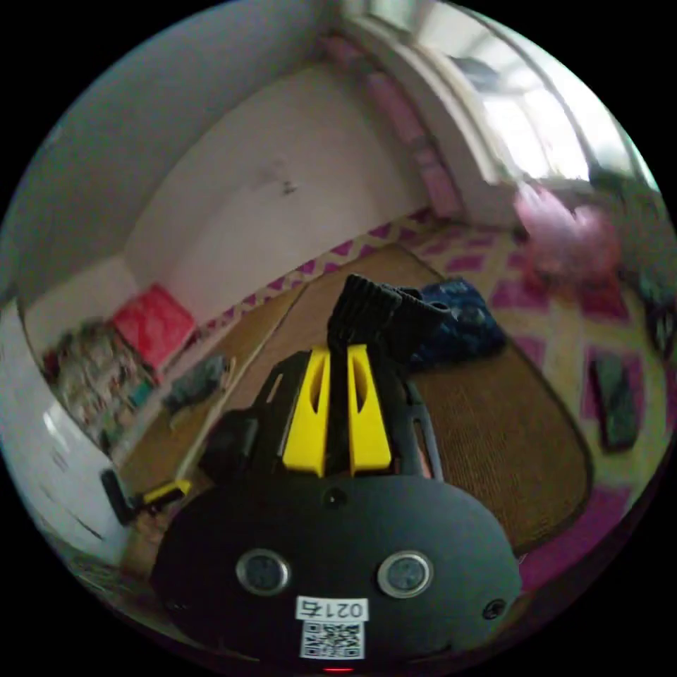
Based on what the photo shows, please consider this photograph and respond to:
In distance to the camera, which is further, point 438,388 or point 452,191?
point 452,191

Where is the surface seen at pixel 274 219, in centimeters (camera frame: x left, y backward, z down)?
(68.3, -184.9, -132.7)

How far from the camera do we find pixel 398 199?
1618 mm

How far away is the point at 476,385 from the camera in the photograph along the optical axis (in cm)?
37.5

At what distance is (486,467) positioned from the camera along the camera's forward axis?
0.788 ft

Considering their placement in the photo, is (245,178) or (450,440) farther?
(245,178)

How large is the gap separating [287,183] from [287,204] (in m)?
0.23

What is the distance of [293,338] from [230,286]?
6.158 feet

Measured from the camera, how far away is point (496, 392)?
334 millimetres

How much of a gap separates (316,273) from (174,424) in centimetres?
194.3

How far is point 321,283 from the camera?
1.81 metres

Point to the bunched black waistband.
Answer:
(374, 307)

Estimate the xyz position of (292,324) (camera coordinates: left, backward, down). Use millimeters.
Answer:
(290, -1242, -114)

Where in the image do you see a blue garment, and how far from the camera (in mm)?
(458, 328), 468 mm

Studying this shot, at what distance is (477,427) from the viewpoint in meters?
0.31

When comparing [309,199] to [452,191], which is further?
[309,199]

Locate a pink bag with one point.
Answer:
(564,233)

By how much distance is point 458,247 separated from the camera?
105.7 cm

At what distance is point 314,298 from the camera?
1499 millimetres

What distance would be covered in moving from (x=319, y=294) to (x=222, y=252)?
158.6 cm
